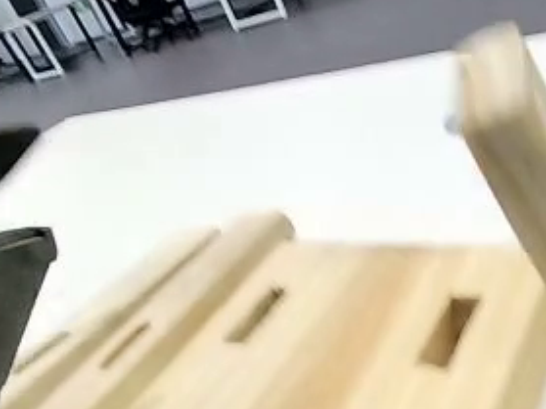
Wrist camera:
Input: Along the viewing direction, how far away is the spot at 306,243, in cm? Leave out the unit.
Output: 30.1
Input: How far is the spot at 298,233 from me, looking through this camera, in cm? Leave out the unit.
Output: 34.6
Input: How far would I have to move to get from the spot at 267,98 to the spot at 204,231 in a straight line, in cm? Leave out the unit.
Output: 28.6
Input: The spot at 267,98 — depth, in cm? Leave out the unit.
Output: 60.9
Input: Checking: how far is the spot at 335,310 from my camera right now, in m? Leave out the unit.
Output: 0.239
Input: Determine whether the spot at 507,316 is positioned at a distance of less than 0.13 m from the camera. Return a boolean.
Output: False
